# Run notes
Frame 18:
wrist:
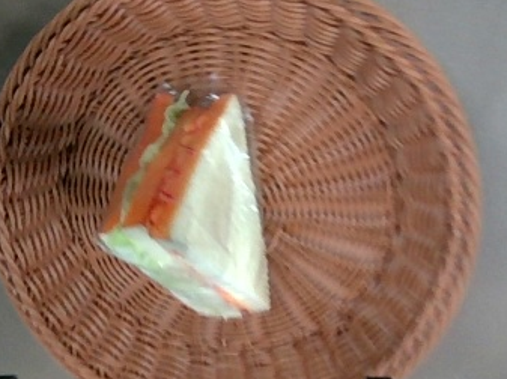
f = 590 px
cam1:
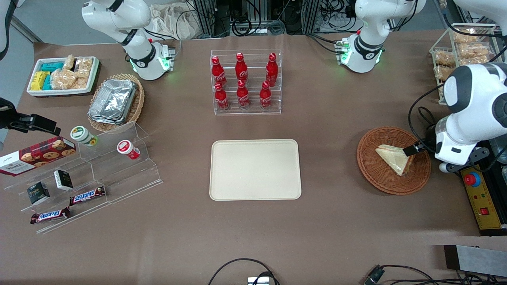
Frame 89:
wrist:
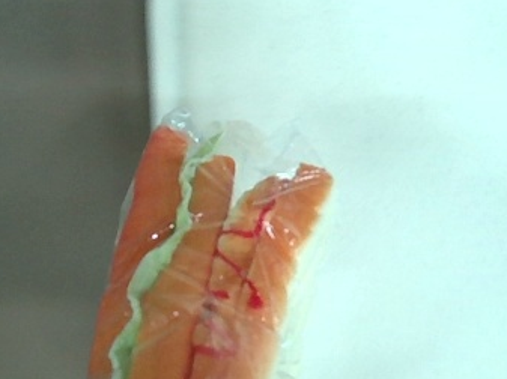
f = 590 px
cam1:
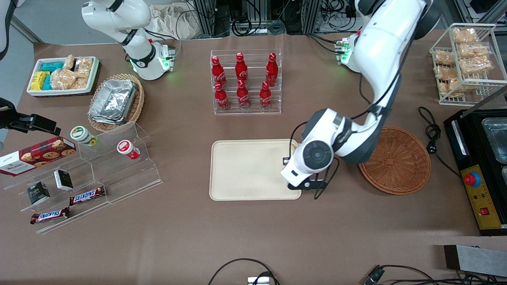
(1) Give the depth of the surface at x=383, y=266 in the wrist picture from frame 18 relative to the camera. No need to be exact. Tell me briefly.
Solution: Roughly 38 centimeters from the viewpoint.
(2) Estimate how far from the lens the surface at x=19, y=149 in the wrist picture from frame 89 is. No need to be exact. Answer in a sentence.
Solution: I'd estimate 26 centimeters.
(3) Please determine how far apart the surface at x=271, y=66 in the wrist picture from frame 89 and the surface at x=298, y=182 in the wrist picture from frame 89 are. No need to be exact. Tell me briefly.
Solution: About 11 centimeters apart.
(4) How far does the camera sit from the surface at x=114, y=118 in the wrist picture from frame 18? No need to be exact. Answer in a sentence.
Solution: Its depth is about 37 centimeters.
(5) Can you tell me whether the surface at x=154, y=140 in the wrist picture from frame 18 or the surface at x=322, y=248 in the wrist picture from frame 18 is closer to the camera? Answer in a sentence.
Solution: The surface at x=154, y=140 in the wrist picture from frame 18 is closer.
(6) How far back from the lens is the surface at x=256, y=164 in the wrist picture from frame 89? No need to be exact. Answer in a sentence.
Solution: It's roughly 25 centimeters from the lens.
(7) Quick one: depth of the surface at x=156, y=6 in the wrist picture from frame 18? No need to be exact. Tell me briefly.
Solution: Around 33 centimeters.
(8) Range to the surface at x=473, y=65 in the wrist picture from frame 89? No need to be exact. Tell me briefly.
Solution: Looks like 24 centimeters.
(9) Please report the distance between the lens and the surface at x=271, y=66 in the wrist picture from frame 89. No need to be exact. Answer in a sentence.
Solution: The surface at x=271, y=66 in the wrist picture from frame 89 sits about 24 centimeters away.
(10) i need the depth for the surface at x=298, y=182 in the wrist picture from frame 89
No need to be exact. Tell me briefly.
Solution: 14 centimeters or so.
